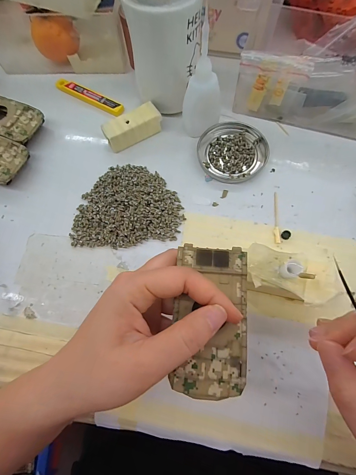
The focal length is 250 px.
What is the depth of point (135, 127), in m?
0.288
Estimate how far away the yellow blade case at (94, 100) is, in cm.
33.2
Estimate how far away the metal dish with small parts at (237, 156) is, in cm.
29.5
